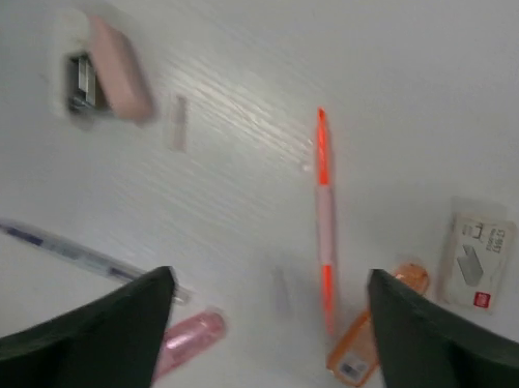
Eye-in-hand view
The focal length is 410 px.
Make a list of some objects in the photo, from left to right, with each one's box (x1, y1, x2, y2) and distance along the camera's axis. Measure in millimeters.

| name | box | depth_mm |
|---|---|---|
| pink highlighter | [88, 16, 154, 122] | 234 |
| pink highlighter | [152, 308, 226, 382] | 267 |
| red pen | [317, 108, 335, 336] | 246 |
| white eraser | [439, 214, 516, 309] | 227 |

